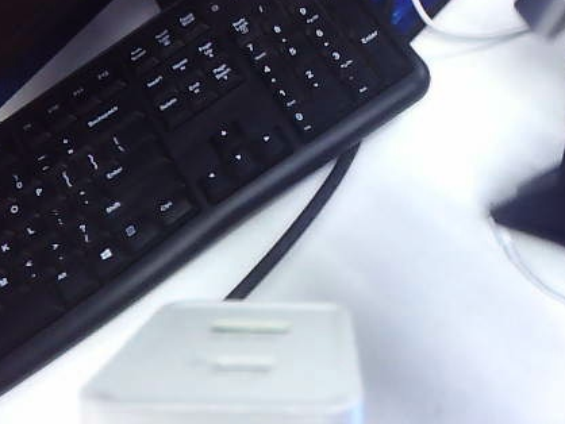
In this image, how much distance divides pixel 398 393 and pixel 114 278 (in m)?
0.17

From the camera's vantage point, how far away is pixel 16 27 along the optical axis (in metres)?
0.27

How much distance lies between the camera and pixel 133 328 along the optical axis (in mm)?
373

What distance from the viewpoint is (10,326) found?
361 millimetres

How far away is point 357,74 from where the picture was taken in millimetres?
351

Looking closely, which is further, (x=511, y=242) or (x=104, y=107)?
(x=104, y=107)

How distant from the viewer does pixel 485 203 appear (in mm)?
349

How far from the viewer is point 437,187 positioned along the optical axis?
358 millimetres

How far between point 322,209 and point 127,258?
0.384 ft

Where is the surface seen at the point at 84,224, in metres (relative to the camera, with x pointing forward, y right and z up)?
(0.367, -0.117, -0.007)

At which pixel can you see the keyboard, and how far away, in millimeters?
[118, 164], 373 millimeters

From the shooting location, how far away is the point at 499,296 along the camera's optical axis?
1.088 feet

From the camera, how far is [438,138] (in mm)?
367

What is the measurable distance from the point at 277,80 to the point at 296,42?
0.086 ft

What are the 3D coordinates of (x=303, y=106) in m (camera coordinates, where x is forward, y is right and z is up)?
(0.354, 0.012, 0.062)

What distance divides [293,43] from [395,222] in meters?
0.12
